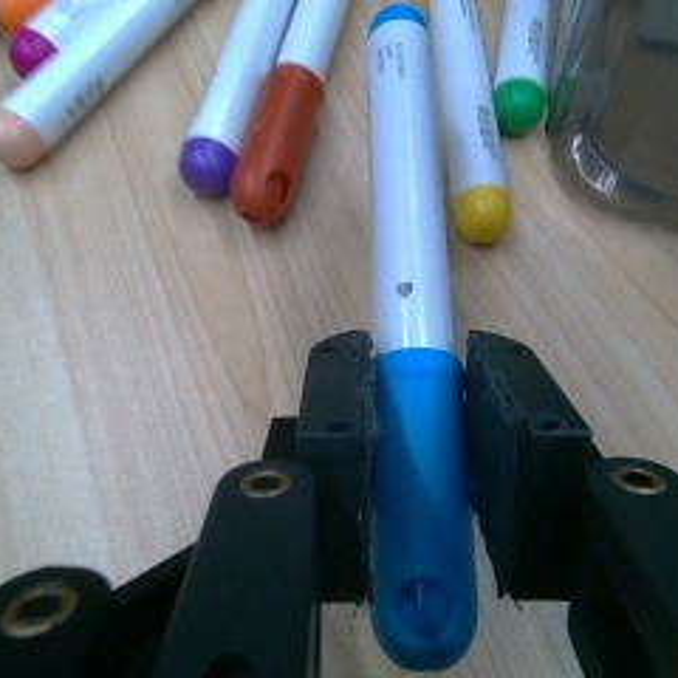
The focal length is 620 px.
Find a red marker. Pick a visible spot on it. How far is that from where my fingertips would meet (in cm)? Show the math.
Where the fingertips would meet: pixel (414, 375), depth ≈ 11.2 cm
Red marker: pixel (269, 168), depth ≈ 15.3 cm
Forward = object depth - fingertip depth = 15.3 - 11.2 = 4.1 cm
Right of the fingertips ≈ -3.3 cm
Down from the fingertips ≈ -4.9 cm
Total distance = √(forward² + right² + down²) = √(4.1² + (-3.3)² + (-4.9)²) = 7.2 cm
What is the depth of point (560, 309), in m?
0.16
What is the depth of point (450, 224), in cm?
16.6
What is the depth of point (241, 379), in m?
0.14
